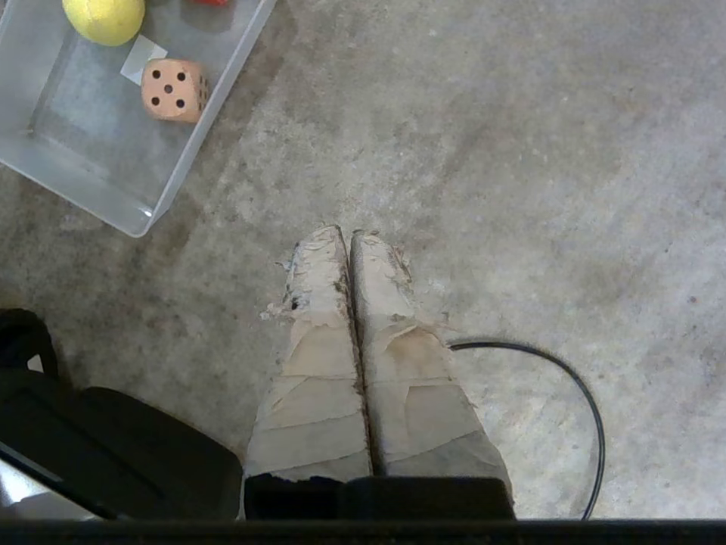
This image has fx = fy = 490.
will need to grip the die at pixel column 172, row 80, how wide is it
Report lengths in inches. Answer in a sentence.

Side to side, the width of the die at pixel column 172, row 80 is about 2.3 inches.

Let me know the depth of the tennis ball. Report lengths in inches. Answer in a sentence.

Measured from the camera, the tennis ball is 16.2 inches away.

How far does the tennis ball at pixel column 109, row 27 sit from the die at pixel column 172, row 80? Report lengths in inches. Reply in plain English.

Straight-line distance, the die at pixel column 172, row 80 to the tennis ball at pixel column 109, row 27: 2.7 inches.

